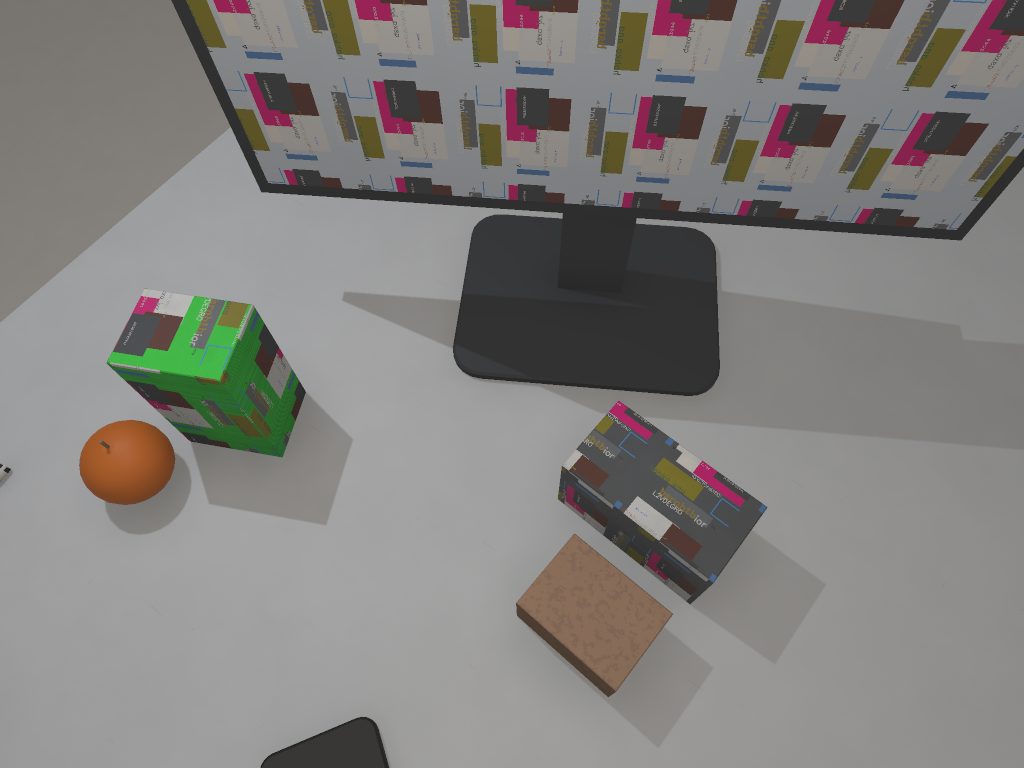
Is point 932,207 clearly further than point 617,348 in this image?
No

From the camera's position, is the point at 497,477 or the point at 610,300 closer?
the point at 497,477

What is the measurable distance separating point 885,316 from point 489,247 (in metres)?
0.348

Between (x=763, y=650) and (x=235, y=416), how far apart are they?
398mm

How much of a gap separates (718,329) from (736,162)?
17.2cm

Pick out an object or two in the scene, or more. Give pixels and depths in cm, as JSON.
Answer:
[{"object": "monitor", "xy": [623, 145], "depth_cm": 45.2}]

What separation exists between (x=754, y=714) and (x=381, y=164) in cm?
44.7

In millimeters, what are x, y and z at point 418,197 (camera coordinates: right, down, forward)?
(-68, -136, 516)

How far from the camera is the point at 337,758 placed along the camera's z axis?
45.1 cm

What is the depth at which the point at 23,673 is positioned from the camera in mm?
485

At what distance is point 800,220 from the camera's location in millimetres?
496

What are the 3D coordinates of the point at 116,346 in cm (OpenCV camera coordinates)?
(-25.4, -2.4, 45.5)

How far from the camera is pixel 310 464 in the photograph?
0.553 metres

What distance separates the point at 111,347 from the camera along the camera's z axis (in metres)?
0.605

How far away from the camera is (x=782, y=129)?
1.406 feet

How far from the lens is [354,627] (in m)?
0.496

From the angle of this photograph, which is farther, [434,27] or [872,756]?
[872,756]

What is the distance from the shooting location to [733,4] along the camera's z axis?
14.27 inches
